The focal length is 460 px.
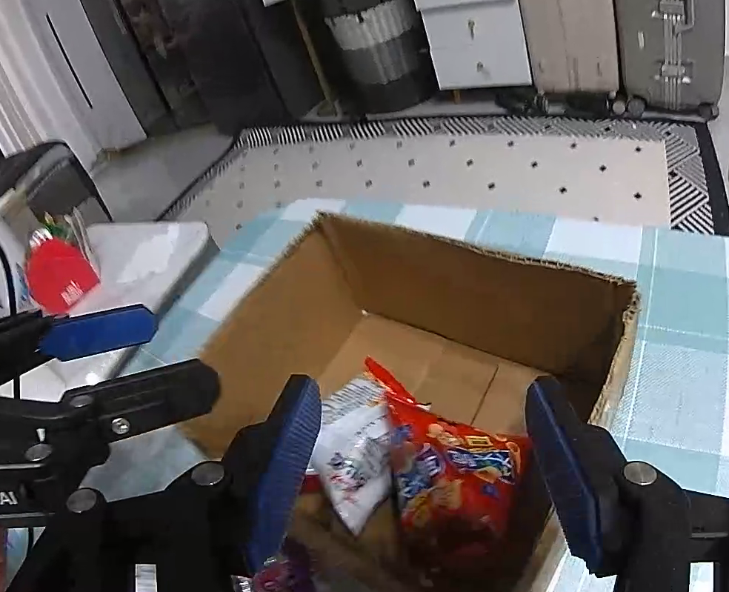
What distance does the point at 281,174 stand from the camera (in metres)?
1.628

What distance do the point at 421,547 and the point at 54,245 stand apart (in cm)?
76.4

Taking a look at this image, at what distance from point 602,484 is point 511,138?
1.419m

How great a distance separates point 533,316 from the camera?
23.3 cm

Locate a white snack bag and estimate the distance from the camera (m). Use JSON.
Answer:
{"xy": [354, 466], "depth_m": 0.232}

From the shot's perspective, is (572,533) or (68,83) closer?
(572,533)

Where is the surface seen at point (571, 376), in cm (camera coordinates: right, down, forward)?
(12.1, 4.9, 24.6)

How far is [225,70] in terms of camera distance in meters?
1.846

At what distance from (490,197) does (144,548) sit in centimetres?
118.8

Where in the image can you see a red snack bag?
(454,481)

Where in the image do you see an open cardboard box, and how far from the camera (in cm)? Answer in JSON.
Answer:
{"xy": [476, 273], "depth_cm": 23.7}

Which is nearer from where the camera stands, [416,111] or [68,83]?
[416,111]

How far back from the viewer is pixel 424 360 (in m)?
0.307

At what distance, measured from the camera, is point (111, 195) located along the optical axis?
228.6 centimetres

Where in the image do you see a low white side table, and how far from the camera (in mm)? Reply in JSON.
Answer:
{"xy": [143, 251], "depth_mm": 783}

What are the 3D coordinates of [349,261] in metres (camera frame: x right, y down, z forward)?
(-0.010, -0.024, 0.311)

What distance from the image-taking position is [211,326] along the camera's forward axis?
42.8cm

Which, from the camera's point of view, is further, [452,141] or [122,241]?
[452,141]

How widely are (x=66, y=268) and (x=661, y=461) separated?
85.7 cm

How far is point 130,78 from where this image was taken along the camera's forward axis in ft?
7.362

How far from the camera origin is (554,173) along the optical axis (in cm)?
113.6
